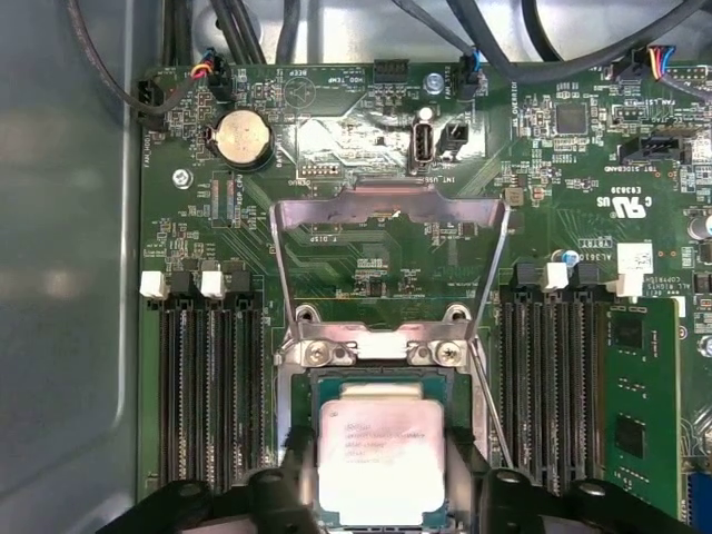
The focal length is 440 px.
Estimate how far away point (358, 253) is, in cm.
16.3
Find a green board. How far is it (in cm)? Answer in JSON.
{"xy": [386, 272], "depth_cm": 16.3}
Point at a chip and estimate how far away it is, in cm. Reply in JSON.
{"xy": [572, 117], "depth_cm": 16.4}
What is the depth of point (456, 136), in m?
0.159
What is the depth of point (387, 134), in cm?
16.5
